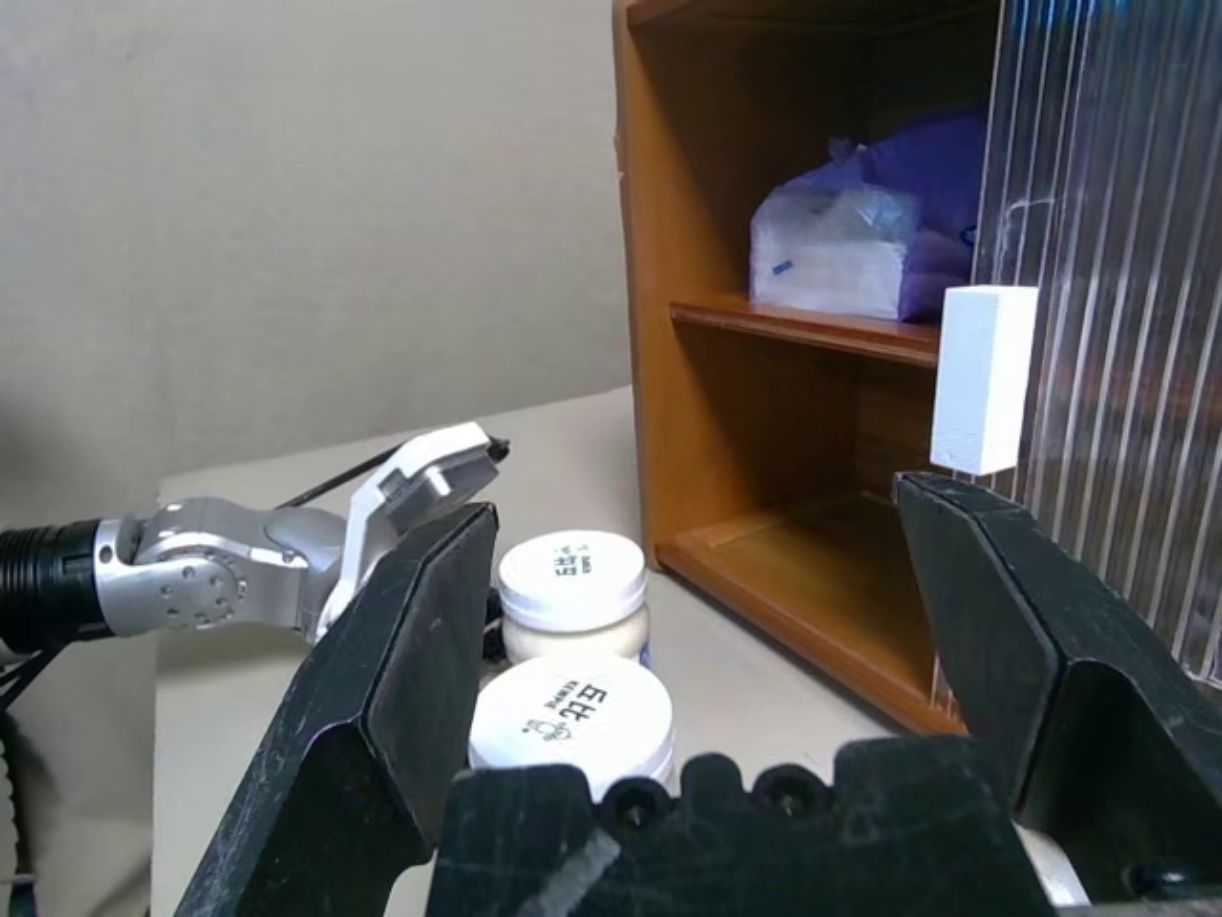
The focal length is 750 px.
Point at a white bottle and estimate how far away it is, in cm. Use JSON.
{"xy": [569, 583], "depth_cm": 25.9}
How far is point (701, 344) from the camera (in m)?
0.42
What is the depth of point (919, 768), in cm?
6.0
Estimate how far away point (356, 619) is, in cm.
7.9
